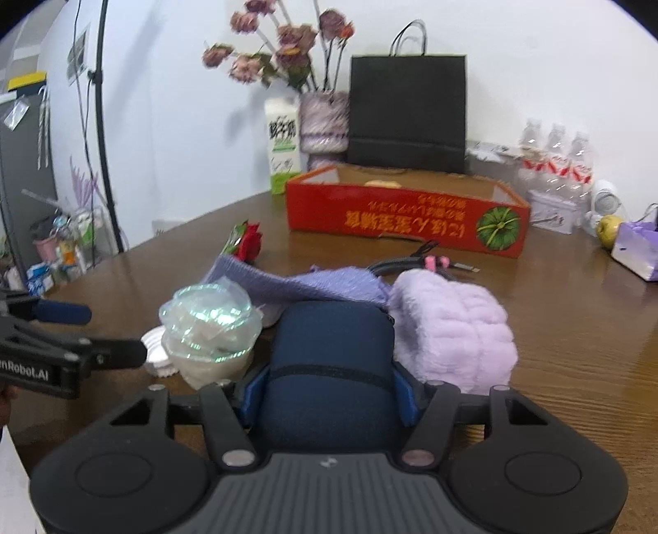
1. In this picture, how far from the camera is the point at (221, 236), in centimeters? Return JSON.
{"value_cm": 43.4}
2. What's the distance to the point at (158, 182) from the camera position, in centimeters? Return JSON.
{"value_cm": 107.1}
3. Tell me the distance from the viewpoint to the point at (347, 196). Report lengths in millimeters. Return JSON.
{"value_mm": 380}
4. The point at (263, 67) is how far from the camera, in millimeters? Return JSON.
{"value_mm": 538}
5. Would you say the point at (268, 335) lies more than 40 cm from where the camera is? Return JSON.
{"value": false}
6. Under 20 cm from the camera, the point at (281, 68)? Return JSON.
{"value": false}
